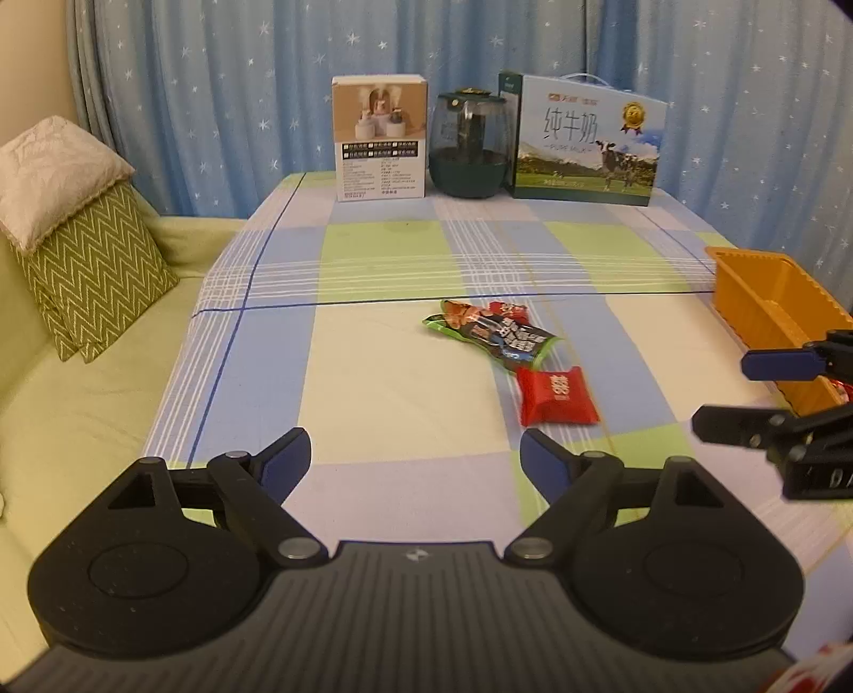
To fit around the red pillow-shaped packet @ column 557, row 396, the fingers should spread thirty-seven millimetres.
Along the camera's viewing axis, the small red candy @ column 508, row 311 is three hundred forty-eight millimetres out.
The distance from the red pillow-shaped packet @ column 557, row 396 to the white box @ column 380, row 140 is four hundred thirty-nine millimetres.
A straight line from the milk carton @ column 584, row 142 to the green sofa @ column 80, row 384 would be one thousand one hundred fifty-six millimetres long.
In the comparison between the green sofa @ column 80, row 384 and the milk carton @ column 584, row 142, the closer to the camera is the milk carton.
